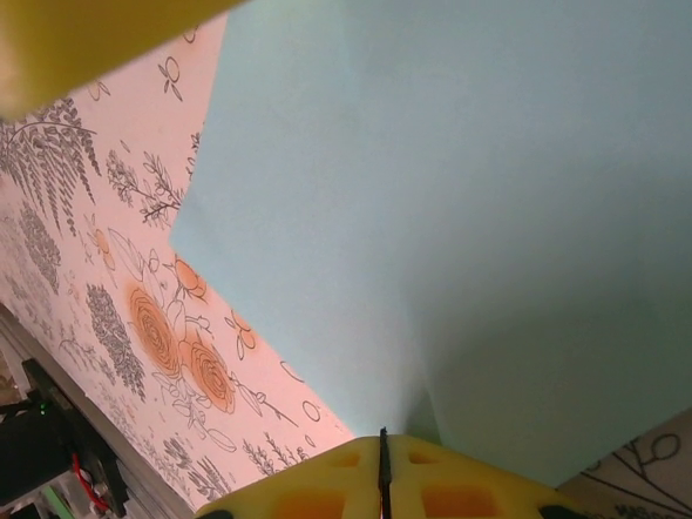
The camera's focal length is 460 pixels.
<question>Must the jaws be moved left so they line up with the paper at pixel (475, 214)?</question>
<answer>No</answer>
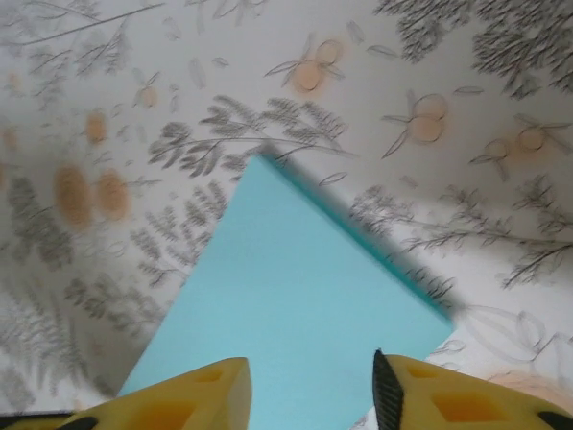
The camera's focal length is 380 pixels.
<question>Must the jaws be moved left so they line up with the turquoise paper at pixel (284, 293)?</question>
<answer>Yes</answer>
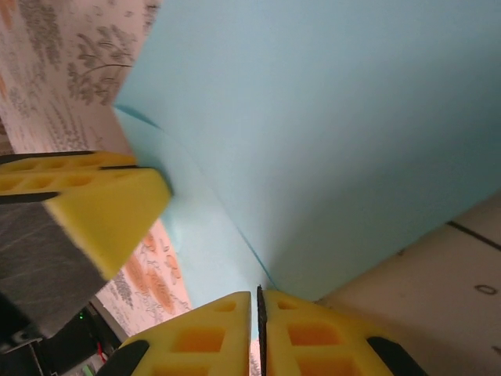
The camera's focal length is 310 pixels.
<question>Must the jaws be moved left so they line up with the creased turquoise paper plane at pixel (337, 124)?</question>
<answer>No</answer>
